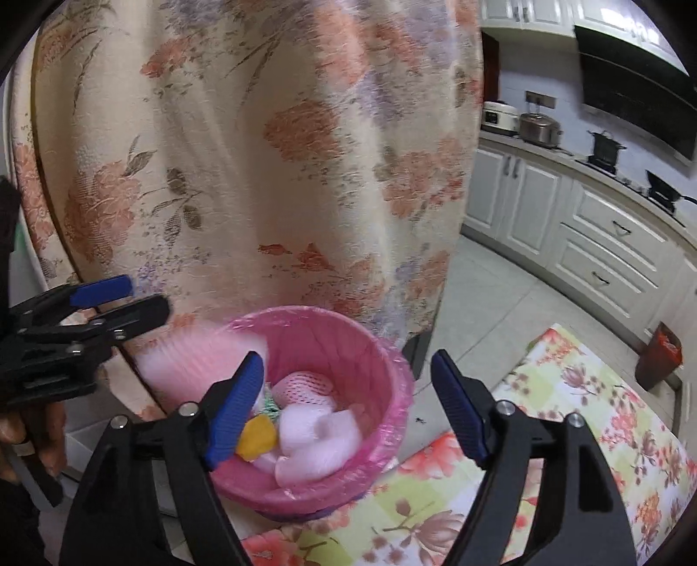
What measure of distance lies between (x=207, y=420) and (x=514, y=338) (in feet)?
4.360

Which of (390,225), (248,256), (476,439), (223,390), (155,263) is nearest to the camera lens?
(476,439)

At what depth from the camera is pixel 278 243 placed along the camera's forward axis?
0.319m

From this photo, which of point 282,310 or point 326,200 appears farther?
point 282,310

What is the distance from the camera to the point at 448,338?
3.697 ft

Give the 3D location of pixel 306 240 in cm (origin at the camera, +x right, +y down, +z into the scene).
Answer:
(-4.8, -5.6, 31.5)

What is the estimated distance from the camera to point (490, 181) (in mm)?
1425

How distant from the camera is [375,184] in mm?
330

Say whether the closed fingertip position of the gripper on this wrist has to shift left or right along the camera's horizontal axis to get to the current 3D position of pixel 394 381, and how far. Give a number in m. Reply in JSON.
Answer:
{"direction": "right", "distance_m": 0.043}

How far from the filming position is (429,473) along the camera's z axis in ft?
0.739

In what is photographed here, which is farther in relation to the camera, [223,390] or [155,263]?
[155,263]

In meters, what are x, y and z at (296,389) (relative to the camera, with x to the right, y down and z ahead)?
(-0.072, 0.146, 0.357)

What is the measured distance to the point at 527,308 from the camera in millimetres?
1221

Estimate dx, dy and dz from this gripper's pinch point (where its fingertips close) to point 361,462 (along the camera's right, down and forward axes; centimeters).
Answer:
(1.0, 9.8, 4.5)

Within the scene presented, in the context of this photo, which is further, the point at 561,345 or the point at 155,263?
the point at 561,345

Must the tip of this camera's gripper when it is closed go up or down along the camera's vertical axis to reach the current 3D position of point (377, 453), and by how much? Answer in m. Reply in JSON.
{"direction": "down", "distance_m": 0.093}

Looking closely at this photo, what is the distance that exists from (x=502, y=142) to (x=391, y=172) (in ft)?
4.636

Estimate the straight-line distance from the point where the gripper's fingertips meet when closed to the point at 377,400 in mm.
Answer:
213

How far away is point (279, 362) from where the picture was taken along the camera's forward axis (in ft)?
1.243

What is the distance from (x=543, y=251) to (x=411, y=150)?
1.436 meters

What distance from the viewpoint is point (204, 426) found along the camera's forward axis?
0.072 m

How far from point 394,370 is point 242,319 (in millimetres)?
194

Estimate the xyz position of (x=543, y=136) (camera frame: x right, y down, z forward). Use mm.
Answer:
(1152, -883, 1069)

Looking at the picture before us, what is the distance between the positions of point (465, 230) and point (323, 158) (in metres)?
1.787

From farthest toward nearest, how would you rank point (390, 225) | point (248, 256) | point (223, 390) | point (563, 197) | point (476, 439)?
point (563, 197) > point (390, 225) > point (248, 256) > point (223, 390) > point (476, 439)

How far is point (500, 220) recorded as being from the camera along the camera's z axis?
148.4 cm

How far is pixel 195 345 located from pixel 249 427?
0.442 ft
